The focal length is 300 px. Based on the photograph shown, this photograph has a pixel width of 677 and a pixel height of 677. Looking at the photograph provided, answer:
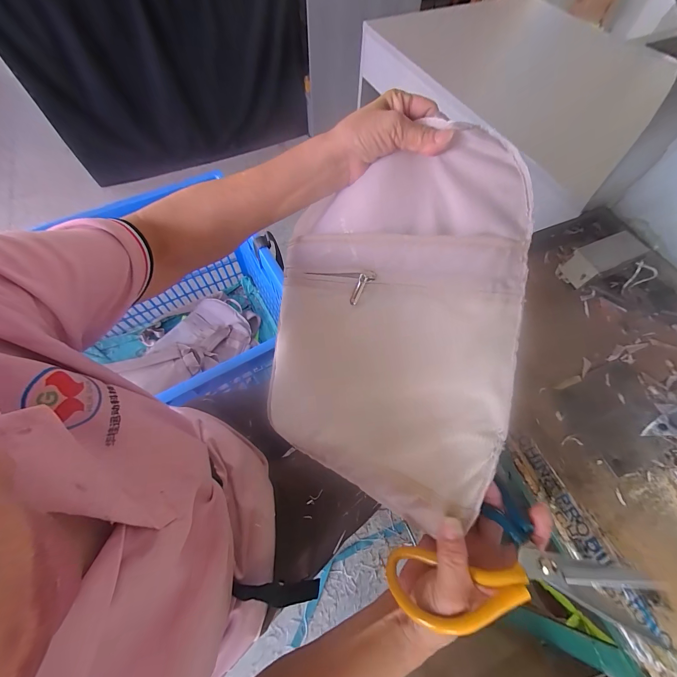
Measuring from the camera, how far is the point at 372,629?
0.25 meters

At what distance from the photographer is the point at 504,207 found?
0.807 ft

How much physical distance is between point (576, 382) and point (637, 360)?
0.303ft

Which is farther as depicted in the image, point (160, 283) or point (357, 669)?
point (160, 283)

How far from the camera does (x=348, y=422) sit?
1.064 ft

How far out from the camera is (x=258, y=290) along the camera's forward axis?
4.169 feet

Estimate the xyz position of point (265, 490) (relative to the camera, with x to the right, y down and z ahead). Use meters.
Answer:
(-0.106, 0.223, 0.436)

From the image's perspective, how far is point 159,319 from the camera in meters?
1.24

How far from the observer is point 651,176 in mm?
400

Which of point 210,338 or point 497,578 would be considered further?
point 210,338

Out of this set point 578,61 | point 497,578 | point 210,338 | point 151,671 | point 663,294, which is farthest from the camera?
point 578,61

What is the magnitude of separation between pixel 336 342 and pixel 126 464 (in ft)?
0.69

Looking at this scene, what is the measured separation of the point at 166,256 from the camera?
1.004 feet

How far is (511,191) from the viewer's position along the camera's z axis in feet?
0.81

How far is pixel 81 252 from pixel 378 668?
0.41 meters

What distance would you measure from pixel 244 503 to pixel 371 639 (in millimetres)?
198

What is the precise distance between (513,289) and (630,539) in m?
0.27

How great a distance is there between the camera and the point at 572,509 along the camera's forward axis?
0.956 feet

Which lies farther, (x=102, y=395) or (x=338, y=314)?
(x=338, y=314)

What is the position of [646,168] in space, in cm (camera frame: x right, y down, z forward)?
(40.8, -22.6, 39.5)

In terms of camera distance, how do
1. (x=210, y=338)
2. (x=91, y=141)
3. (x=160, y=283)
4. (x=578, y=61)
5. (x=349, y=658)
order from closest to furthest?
(x=349, y=658), (x=160, y=283), (x=210, y=338), (x=578, y=61), (x=91, y=141)

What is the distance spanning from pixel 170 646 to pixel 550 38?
2.02m

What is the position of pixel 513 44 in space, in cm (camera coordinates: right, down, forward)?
(72.0, -120.5, 122.1)
